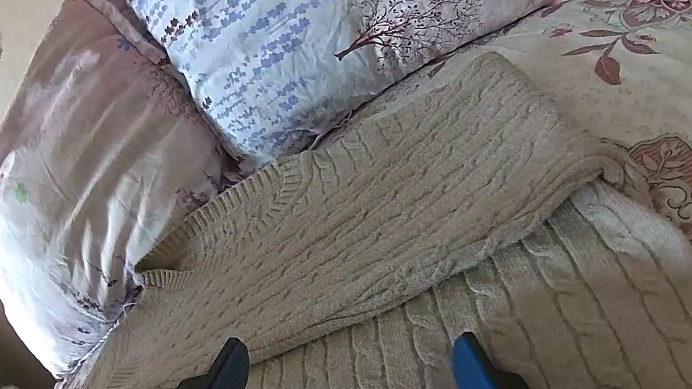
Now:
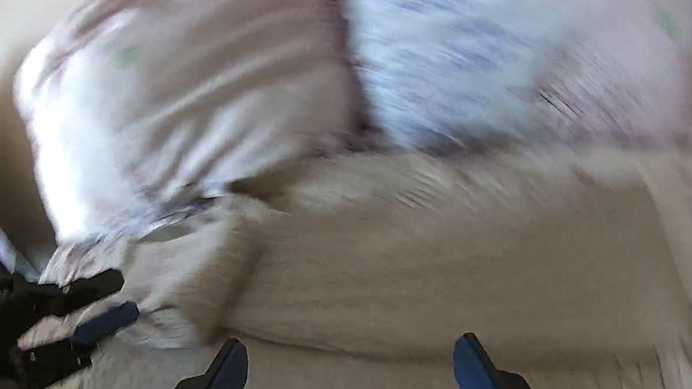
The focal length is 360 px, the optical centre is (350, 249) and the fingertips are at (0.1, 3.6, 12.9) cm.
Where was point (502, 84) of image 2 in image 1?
[322, 53]
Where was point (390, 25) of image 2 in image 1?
[204, 60]
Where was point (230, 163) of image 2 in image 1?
[131, 246]
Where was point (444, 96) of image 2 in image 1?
[277, 95]
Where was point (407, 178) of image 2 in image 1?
[269, 186]
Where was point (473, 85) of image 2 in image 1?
[297, 70]
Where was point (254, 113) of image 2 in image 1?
[132, 193]
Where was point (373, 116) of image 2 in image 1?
[232, 148]
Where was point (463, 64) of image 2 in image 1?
[279, 56]
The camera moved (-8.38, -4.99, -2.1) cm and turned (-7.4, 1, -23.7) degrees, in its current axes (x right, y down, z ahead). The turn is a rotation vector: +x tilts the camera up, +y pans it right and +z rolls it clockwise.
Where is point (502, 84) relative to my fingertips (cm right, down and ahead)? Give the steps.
Same point in image 1: (322, 53)
Lens distortion: too large to triangulate
Depth ≈ 26.4 cm
Right of the camera ≈ 13.0 cm
Down from the camera ≈ -14.2 cm
From the fingertips = (right, down, depth) − fingertips = (13.0, -14.2, 26.4) − (0.1, 3.6, 12.9) = (12.9, -17.8, 13.5) cm
If I closed now, would that point be between the fingertips? no
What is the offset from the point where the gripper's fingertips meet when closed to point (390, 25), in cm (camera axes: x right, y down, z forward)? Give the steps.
Same point in image 1: (204, 60)
Lens distortion: too large to triangulate
Depth ≈ 26.5 cm
Right of the camera ≈ 3.4 cm
Down from the camera ≈ -19.4 cm
From the fingertips = (right, down, depth) − fingertips = (3.4, -19.4, 26.5) − (0.1, 3.6, 12.9) = (3.3, -23.0, 13.6) cm
If I closed now, would that point be between the fingertips? no
